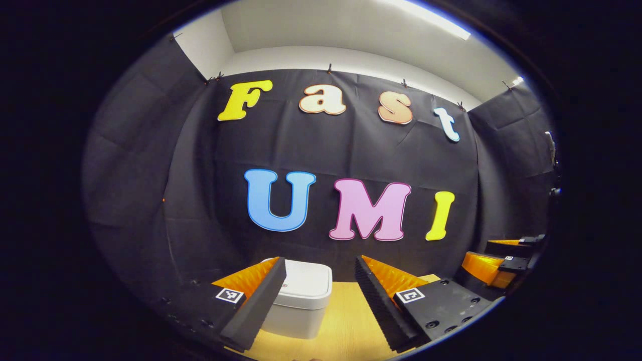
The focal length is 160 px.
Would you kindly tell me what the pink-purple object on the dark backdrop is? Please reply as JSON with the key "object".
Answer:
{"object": "letter M"}
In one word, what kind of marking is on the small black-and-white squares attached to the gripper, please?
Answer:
Fiducial
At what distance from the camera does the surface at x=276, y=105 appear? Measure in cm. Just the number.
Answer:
71.5
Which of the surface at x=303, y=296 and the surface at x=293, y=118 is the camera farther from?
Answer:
surface at x=293, y=118
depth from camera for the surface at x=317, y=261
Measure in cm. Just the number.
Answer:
71.9
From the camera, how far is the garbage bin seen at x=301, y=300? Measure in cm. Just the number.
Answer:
25.5
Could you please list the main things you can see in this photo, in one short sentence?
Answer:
There are colourful letters on a black curtain, a white lidded container on a wooden surface, and black and orange gripper fingers.
